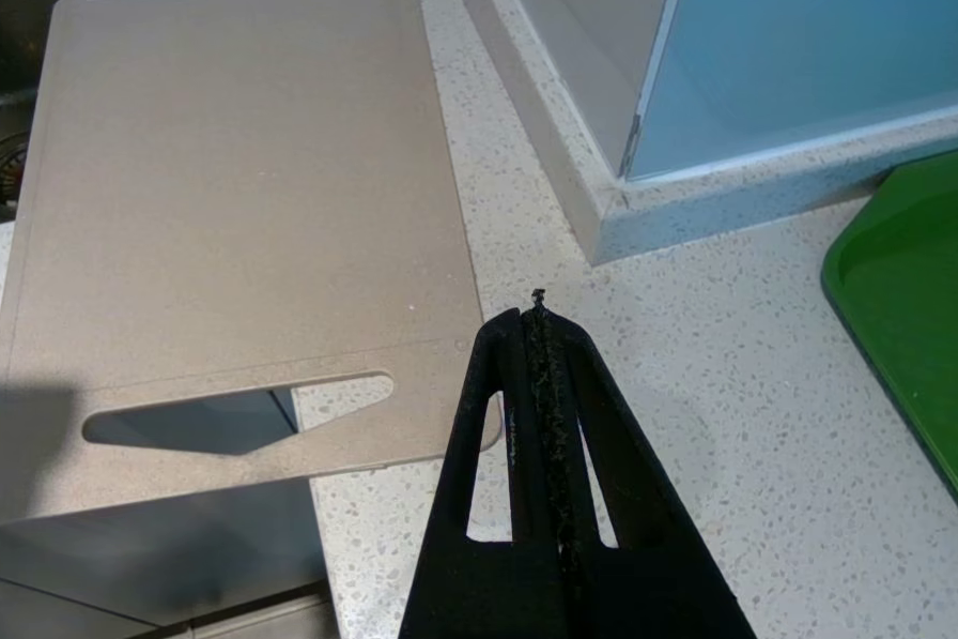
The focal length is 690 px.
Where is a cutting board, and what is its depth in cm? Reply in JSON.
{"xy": [237, 216], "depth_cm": 37.9}
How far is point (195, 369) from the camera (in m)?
0.34
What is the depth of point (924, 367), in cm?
33.5
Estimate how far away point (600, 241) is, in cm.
34.4
